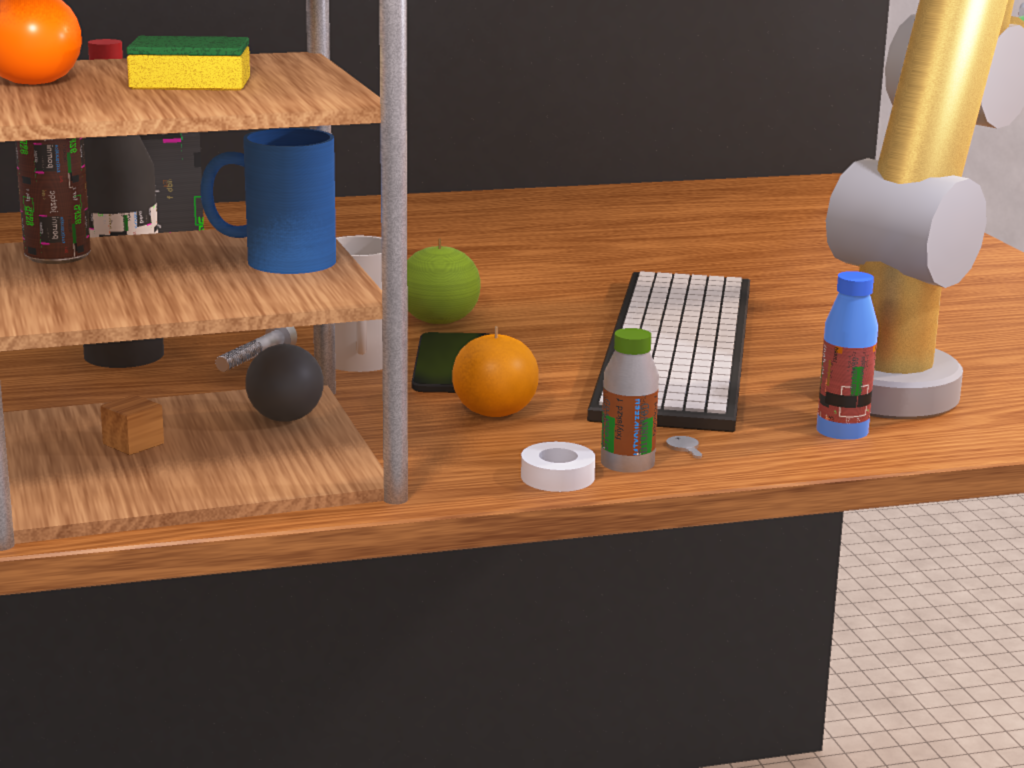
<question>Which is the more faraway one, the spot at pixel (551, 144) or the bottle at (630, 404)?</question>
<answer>I think the spot at pixel (551, 144).</answer>
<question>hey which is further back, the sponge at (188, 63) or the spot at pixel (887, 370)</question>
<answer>The spot at pixel (887, 370) lies farther out.</answer>
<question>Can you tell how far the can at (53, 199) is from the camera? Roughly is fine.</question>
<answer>The depth is 5 feet.</answer>
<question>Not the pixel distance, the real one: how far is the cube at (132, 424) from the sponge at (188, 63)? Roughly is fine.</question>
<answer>Straight line: 1 foot.</answer>
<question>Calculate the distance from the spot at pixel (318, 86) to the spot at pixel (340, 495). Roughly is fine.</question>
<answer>The distance is about 1 foot.</answer>
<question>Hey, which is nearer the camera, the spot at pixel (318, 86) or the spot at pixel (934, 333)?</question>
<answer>It's the spot at pixel (318, 86).</answer>
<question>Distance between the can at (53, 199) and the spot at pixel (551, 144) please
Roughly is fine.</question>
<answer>Around 3 feet.</answer>
